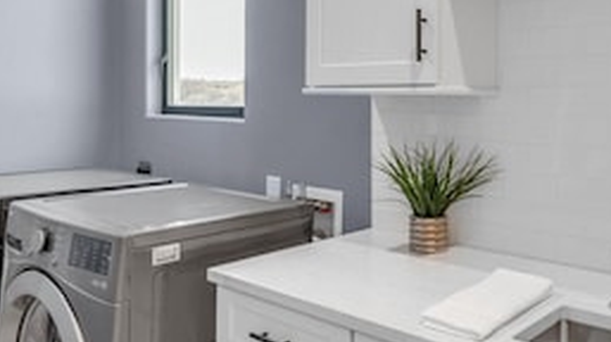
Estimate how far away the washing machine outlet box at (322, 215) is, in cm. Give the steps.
Edge pixels: (322, 187), (322, 239)
True size ≈ 17.7 cm
Size in the image = 239 - 187 = 52 px
Focal length ≈ 660 px
Depth = focal length · true size / size in the image = 660 · 17.7 / 52 = 224.7 cm
